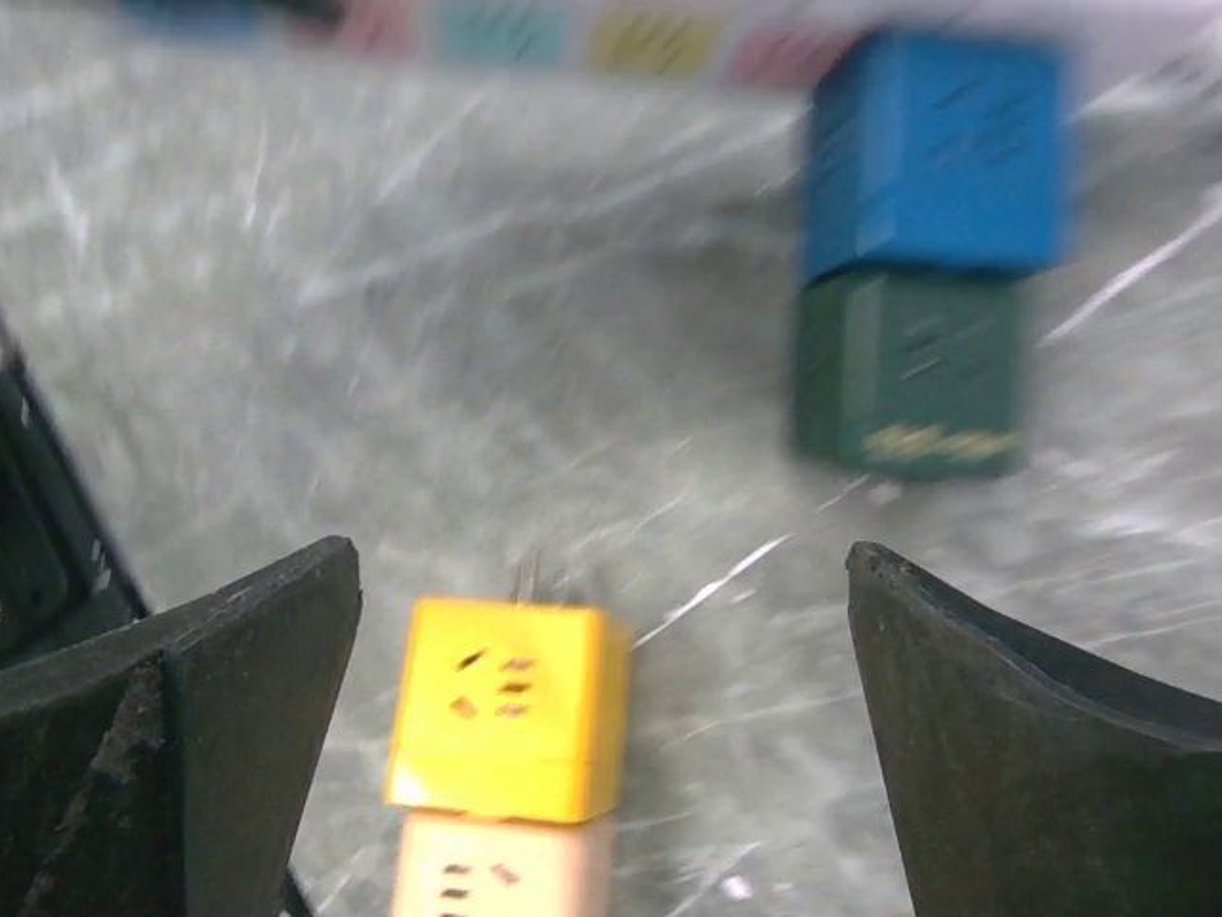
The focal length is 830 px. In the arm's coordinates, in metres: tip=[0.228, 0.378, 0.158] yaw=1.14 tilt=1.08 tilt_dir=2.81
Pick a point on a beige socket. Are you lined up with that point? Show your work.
Beige socket: at (478, 868)
Going straight down, the gripper lands at: (696, 591)
Gap right in the image ≈ -0.057 m
Gap up in the image ≈ -0.080 m
Image right, in the arm's axes = (cos(yaw), sin(yaw)) = (cos(1.14), sin(1.14)) = (0.418, 0.909)
Image up, in the arm's axes = (-sin(yaw), cos(yaw)) = (-0.909, 0.418)
Move = gap right × image right + gap up × image up = -0.057 × (0.418, 0.909) + (-0.080) × (-0.909, 0.418) = (0.049, -0.085) m
Goal = tip + move = (0.228, 0.378) + (0.049, -0.085) = (0.277, 0.293) m
Length of the move = √(0.049² + (-0.085)²) = 0.098 m
Lined up (within 0.02 m)? 0.098 ≥ 0.02, so no
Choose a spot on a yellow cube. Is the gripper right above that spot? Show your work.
Yellow cube: at (512, 705)
Going straight down, the gripper lands at: (696, 591)
Gap right in the image ≈ -0.047 m
Gap up in the image ≈ -0.035 m
Image right, in the arm's axes = (cos(yaw), sin(yaw)) = (cos(1.14), sin(1.14)) = (0.418, 0.909)
Image up, in the arm's axes = (-sin(yaw), cos(yaw)) = (-0.909, 0.418)
Move = gap right × image right + gap up × image up = -0.047 × (0.418, 0.909) + (-0.035) × (-0.909, 0.418) = (0.012, -0.057) m
Goal = tip + move = (0.228, 0.378) + (0.012, -0.057) = (0.240, 0.321) m
Length of the move = √(0.012² + (-0.057)²) = 0.058 m
Lined up (within 0.02 m)? 0.058 ≥ 0.02, so no
